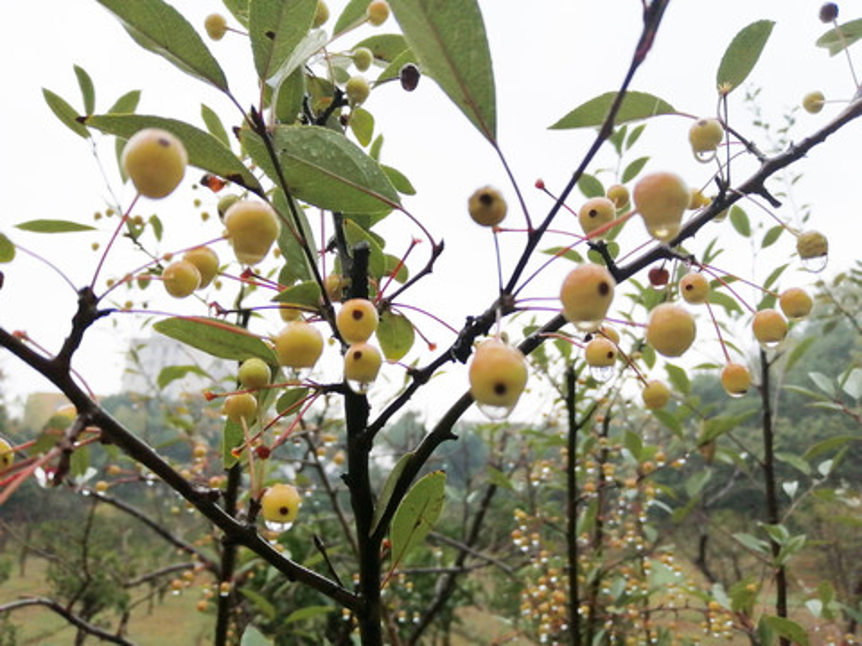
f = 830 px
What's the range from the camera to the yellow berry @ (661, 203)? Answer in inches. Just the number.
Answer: 5.2
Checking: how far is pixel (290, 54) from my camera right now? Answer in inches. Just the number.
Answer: 6.3
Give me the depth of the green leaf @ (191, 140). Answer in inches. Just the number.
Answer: 6.0
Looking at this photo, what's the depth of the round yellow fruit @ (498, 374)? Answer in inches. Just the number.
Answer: 5.1
